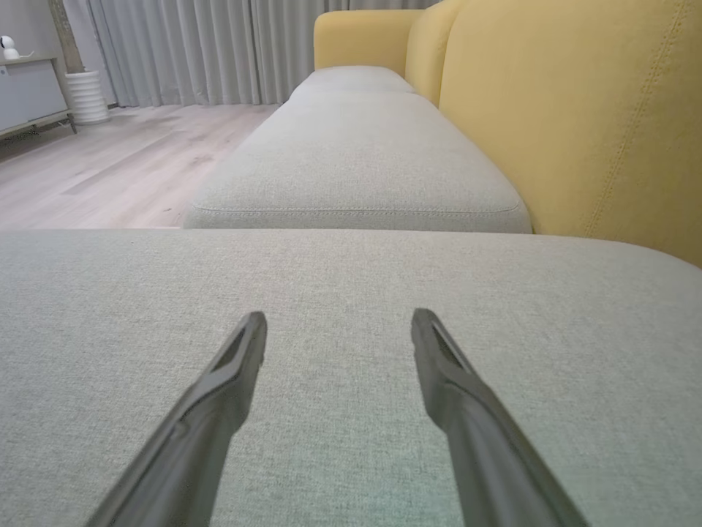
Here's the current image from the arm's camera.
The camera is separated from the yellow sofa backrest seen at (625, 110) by 435 millimeters.
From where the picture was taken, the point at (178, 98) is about 3436 millimeters away.
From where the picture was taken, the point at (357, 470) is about 157 millimeters away.
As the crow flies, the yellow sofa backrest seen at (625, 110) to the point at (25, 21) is 3481 millimeters.
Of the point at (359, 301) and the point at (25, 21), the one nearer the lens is the point at (359, 301).
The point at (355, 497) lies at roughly 148 millimeters from the camera.
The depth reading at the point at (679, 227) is 467 millimeters.
